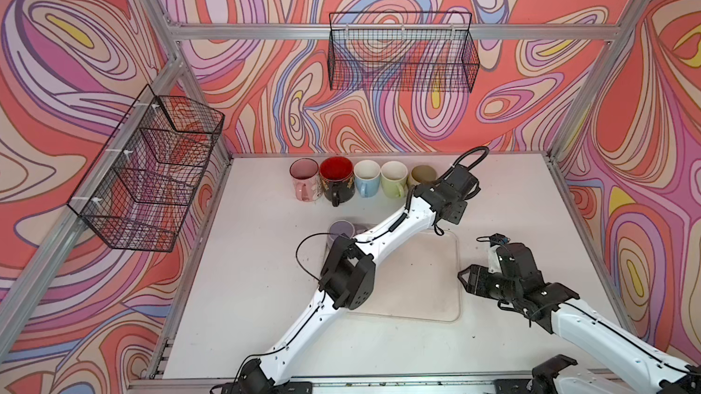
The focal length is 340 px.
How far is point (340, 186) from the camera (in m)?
1.02
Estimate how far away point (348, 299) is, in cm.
63.1
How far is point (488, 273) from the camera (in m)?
0.78
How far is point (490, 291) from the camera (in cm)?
75.6
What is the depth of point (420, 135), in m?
1.22
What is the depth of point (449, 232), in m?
1.02
